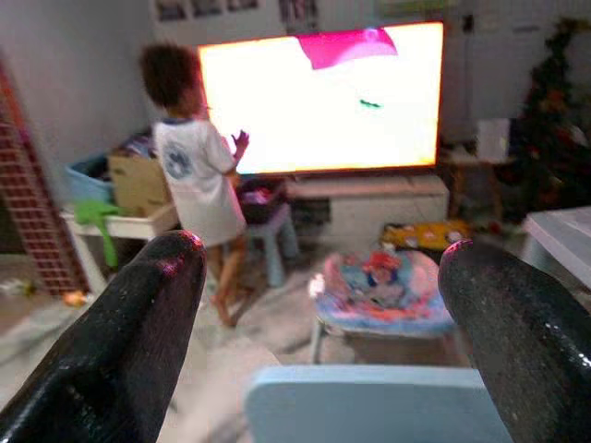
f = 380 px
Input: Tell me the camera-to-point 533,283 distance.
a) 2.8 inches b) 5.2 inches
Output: a
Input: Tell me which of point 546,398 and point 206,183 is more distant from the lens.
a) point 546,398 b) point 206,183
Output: b
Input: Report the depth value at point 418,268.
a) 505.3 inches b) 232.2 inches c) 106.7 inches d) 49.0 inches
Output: d
